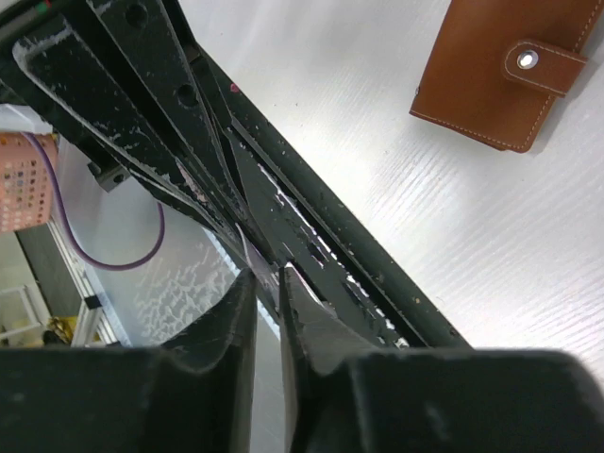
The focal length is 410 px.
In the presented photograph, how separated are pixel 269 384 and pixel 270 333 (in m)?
0.062

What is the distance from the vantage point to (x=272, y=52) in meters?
0.376

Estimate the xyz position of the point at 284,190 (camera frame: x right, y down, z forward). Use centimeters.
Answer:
(-1.8, -3.5, 39.6)

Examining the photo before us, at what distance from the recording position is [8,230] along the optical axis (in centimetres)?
81.8

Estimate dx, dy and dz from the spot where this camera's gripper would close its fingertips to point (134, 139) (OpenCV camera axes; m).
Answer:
(-0.051, -0.051, 0.003)

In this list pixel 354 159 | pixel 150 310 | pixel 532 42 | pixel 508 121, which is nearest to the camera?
pixel 532 42

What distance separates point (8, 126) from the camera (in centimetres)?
36.5

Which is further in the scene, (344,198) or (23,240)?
(23,240)

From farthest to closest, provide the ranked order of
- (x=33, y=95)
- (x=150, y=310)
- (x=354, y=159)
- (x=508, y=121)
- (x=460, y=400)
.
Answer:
(x=150, y=310), (x=354, y=159), (x=508, y=121), (x=33, y=95), (x=460, y=400)

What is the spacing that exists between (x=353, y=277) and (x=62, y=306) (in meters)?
4.163

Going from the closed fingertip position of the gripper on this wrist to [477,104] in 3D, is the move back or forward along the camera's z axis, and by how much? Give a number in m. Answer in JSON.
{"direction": "forward", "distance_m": 0.108}

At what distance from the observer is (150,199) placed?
569mm

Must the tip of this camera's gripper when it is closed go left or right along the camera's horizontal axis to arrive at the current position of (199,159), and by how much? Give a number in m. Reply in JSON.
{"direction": "left", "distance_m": 0.029}

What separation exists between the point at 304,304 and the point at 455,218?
21.1 centimetres

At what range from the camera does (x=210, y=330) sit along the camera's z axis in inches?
3.52

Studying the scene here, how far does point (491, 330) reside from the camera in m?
0.291

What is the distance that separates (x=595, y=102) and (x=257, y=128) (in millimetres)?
269

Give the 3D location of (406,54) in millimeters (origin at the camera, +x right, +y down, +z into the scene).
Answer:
(73, -122, 295)

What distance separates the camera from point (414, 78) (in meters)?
0.294

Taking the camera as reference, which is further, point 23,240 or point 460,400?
point 23,240

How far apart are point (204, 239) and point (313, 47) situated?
25.7 centimetres

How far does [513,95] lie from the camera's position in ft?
0.800

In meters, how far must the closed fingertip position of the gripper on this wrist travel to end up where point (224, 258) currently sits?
0.334

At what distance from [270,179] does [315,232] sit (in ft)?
0.239

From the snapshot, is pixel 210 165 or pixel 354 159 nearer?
pixel 210 165

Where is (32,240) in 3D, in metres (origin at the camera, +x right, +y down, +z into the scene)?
(-2.818, 0.143, 4.035)

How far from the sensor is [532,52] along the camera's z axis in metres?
0.223
